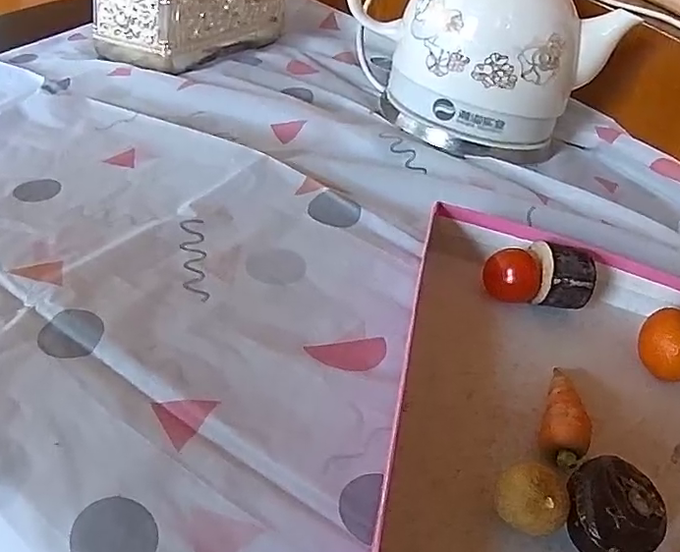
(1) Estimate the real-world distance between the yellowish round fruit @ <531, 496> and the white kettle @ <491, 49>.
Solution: I get 0.344 meters.
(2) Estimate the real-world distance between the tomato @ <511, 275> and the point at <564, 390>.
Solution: I get 0.075 meters.
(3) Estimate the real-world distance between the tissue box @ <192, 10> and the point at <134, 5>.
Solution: I get 0.056 meters.
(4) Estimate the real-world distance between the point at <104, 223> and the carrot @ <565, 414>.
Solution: I get 0.259 meters.
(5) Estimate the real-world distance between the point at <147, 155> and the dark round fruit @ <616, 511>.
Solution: I get 0.349 meters.
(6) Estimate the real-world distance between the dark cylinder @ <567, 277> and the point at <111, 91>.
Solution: I get 0.393 meters.
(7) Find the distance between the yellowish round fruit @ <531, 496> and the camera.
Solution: I'd estimate 0.192 meters.
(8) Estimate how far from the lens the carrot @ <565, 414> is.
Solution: Somewhere near 0.230 meters.
